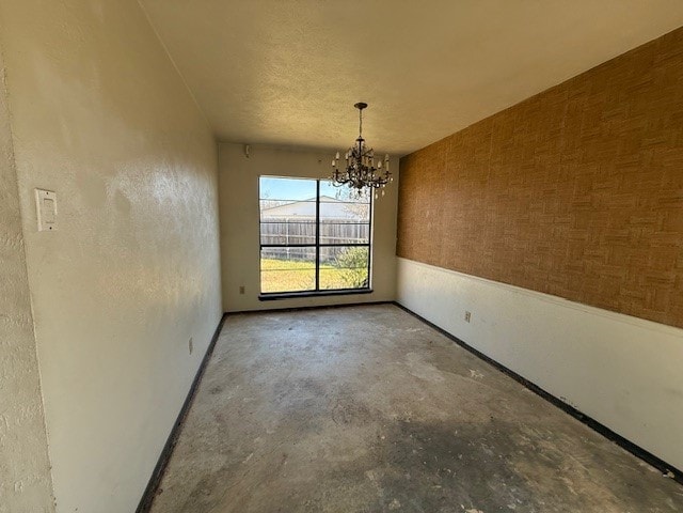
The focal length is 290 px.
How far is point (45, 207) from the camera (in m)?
0.852
